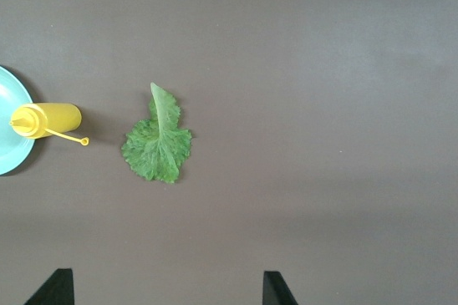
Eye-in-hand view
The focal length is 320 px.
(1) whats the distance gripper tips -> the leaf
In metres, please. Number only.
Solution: 0.411
